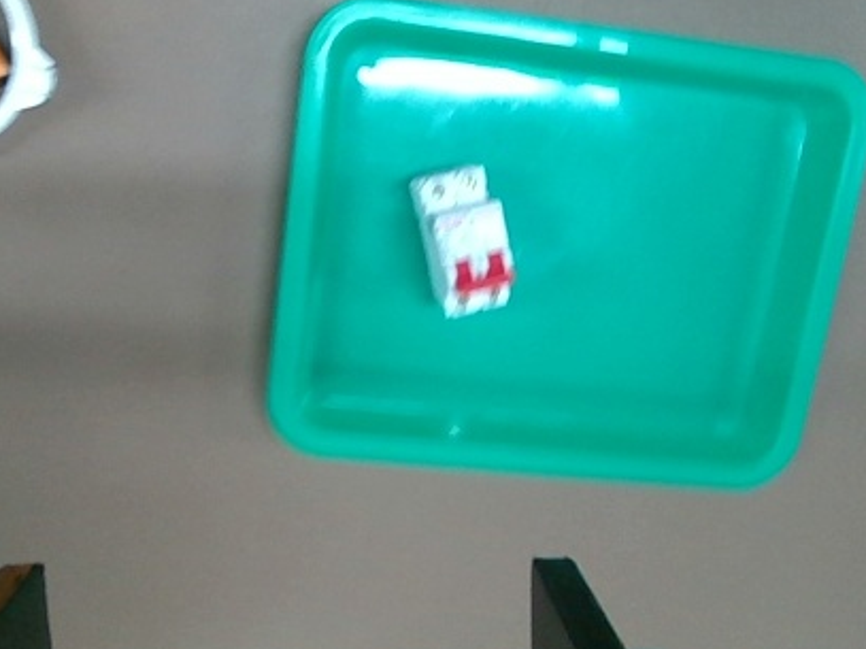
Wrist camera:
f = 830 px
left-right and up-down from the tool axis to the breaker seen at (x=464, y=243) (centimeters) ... 7.7 to the right, 4.5 up
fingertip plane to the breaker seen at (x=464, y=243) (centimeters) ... 27.2
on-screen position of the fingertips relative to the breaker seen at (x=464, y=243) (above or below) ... below
